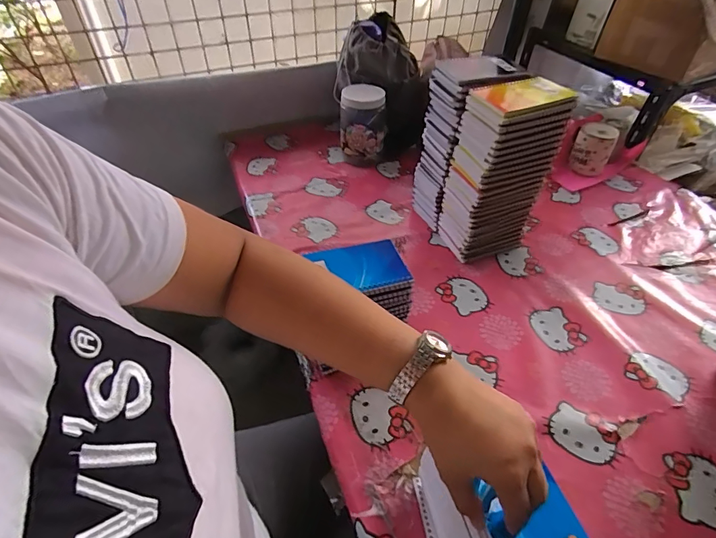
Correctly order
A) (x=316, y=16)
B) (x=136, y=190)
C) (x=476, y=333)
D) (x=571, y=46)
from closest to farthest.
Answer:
1. (x=136, y=190)
2. (x=476, y=333)
3. (x=316, y=16)
4. (x=571, y=46)

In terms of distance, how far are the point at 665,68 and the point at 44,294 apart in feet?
3.969

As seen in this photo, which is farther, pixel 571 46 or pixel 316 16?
pixel 571 46

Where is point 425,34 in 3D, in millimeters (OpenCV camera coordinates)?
(187, -644, 1134)

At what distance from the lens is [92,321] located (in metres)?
0.233

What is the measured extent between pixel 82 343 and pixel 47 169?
0.338 ft

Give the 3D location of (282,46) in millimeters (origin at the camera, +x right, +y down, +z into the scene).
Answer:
(-184, -542, 1006)

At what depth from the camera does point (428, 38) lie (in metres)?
1.149

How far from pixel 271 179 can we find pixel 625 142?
0.864m

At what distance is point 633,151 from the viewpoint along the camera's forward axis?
100.7cm

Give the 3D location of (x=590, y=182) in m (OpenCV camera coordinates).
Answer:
(0.536, -0.200, 0.949)

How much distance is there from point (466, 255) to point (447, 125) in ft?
0.748

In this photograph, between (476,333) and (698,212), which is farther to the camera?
(698,212)

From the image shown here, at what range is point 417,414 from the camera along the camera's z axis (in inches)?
12.52

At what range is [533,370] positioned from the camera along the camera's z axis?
23.24 inches

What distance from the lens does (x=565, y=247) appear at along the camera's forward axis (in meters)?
0.776

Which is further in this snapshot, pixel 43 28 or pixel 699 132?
pixel 699 132

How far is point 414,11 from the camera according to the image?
1.080m

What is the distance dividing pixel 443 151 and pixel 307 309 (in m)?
0.466

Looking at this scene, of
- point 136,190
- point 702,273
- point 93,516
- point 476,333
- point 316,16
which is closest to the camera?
point 93,516

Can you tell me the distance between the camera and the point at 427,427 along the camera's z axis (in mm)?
317

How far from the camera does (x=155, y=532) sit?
7.99 inches

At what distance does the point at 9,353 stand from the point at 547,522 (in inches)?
15.22
